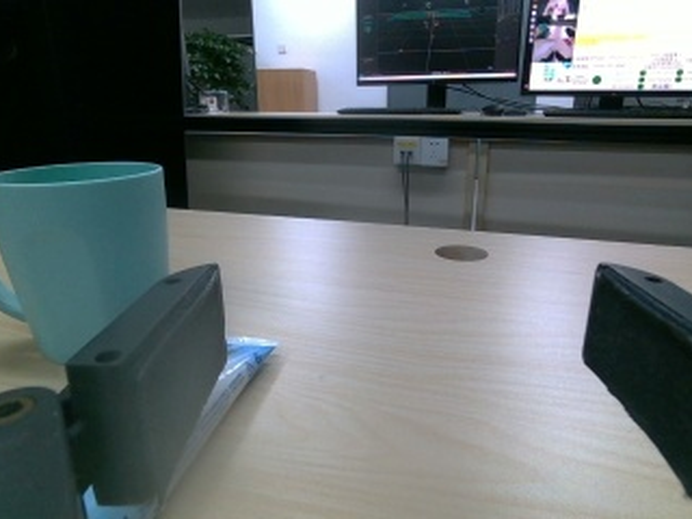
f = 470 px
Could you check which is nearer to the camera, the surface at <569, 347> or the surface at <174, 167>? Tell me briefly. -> The nearer one is the surface at <569, 347>.
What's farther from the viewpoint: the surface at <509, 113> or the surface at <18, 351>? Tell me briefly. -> The farther one is the surface at <509, 113>.
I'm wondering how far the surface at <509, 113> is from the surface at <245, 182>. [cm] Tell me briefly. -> Estimated: 92.6 centimeters.
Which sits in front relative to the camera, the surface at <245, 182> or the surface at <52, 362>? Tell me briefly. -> Closer: the surface at <52, 362>
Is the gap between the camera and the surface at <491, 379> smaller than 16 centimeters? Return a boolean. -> false
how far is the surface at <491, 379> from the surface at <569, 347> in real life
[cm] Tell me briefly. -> I'd say 6.4 centimeters.
